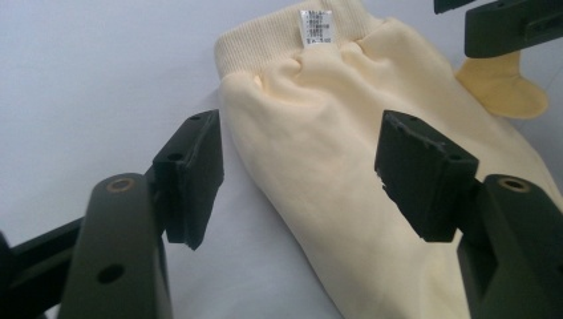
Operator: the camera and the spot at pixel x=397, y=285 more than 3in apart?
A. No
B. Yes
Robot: B.
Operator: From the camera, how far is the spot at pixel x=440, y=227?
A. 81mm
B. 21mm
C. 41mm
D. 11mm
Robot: A.
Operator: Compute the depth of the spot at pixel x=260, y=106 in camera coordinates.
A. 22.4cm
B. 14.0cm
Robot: B.
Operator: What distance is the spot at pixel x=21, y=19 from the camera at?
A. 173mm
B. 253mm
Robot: A.
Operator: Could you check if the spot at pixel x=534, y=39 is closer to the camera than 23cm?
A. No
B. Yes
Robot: B.
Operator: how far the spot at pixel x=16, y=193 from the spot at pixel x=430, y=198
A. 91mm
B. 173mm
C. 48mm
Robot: B.
